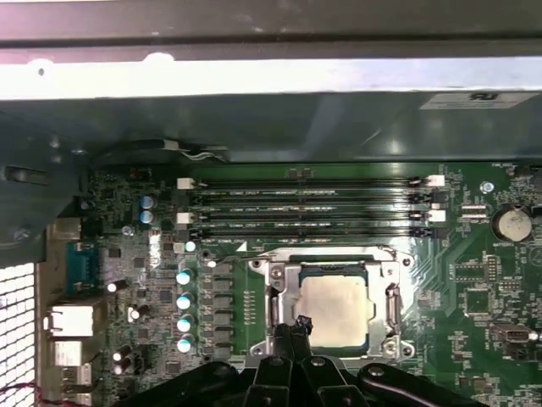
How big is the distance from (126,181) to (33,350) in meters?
0.108

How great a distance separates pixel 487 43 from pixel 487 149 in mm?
145

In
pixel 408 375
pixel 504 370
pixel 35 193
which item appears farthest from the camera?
pixel 504 370

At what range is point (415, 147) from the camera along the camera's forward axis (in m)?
0.176

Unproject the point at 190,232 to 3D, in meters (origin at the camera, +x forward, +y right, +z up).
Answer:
(0.199, -0.047, -0.015)

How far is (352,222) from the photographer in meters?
0.214

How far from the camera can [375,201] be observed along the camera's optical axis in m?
0.214

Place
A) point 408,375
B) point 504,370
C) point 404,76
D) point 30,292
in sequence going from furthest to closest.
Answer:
point 504,370 → point 30,292 → point 408,375 → point 404,76

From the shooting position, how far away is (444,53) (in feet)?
0.213

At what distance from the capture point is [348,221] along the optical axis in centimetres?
21.4

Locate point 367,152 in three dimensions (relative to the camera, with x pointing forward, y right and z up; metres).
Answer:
(0.189, 0.055, 0.031)

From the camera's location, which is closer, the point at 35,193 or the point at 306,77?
the point at 306,77

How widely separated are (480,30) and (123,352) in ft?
0.758

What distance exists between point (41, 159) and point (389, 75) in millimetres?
145

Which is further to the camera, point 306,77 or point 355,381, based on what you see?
point 355,381

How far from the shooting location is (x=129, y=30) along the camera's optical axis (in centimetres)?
6.5

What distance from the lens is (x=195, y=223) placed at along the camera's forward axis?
20.8 centimetres

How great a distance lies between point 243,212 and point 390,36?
0.160 metres

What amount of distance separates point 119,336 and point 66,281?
1.92 inches

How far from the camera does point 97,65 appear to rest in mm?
66

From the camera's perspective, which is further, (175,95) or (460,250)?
(460,250)

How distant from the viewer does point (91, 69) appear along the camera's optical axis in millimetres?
66

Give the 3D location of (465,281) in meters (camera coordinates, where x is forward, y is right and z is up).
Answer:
(0.214, 0.126, -0.047)
